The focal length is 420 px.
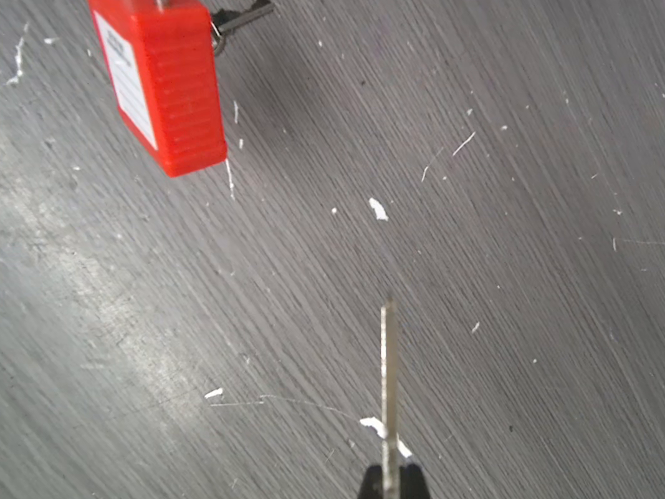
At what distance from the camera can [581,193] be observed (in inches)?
8.79

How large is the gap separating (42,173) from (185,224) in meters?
0.059

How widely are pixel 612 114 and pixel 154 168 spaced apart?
24.5 centimetres

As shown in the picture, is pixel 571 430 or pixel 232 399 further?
pixel 571 430

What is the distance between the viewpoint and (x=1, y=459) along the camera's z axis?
206 mm

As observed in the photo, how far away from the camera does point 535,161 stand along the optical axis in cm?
21.9

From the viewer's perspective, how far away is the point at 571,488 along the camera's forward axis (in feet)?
0.779

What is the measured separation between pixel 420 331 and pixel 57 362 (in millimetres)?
167

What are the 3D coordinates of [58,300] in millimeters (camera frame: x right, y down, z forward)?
(-117, 21, 203)

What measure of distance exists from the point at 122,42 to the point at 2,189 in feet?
0.384

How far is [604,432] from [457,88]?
21.3cm

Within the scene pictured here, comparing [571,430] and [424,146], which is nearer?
[424,146]

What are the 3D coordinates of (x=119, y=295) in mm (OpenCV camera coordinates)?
(-94, 19, 205)

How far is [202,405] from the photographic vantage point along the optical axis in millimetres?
212

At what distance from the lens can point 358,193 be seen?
0.211 metres

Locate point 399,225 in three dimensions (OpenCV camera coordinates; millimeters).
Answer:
(35, -12, 214)

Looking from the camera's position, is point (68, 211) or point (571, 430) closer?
point (68, 211)

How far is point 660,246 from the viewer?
232mm

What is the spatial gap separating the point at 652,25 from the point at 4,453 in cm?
38.8

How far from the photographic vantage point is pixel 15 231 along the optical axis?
199 mm

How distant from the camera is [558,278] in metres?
0.226
